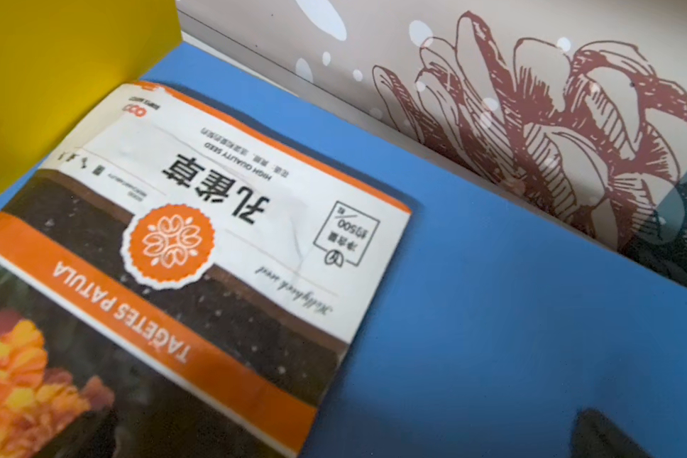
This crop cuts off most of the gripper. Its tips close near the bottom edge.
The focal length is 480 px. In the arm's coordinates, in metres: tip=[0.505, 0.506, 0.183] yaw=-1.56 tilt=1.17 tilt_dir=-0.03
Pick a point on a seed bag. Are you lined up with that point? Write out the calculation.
Seed bag: pixel (166, 299)
Spot straight below the gripper: (329, 454)
Gap right in the image ≈ -0.044 m
Gap up in the image ≈ 0.031 m
Image right, in the arm's axes = (cos(yaw), sin(yaw)) = (cos(-1.56), sin(-1.56)) = (0.011, -1.000)
Image up, in the arm's axes = (-sin(yaw), cos(yaw)) = (1.000, 0.011)
Move = gap right × image right + gap up × image up = -0.044 × (0.011, -1.000) + 0.031 × (1.000, 0.011) = (0.031, 0.044) m
Target = tip + move = (0.505, 0.506) + (0.031, 0.044) = (0.536, 0.550) m
Length of the move = √(0.031² + 0.044²) = 0.054 m
Lined up (within 0.02 m)? 0.054 ≥ 0.02, so no
